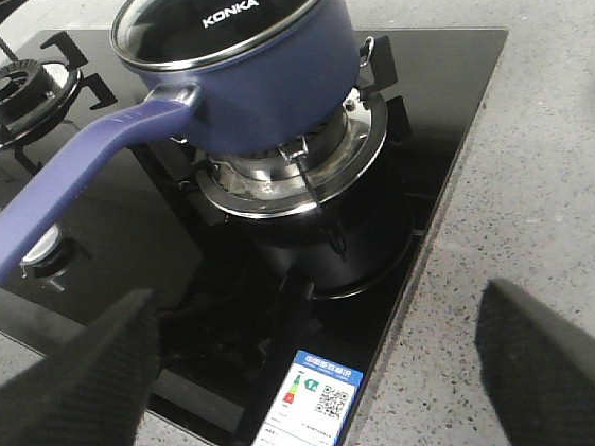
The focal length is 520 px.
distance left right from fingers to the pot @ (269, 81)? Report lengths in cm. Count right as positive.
-2.9
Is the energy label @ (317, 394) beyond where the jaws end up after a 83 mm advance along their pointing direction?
Yes
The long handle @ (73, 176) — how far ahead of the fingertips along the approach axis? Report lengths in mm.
134
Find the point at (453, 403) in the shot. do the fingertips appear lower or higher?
Higher
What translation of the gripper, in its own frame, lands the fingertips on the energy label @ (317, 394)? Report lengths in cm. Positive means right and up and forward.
-0.1, -15.2, 14.2
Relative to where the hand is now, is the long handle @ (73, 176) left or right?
left
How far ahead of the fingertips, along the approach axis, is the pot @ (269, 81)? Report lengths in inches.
8.9
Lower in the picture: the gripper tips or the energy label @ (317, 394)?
The energy label @ (317, 394)
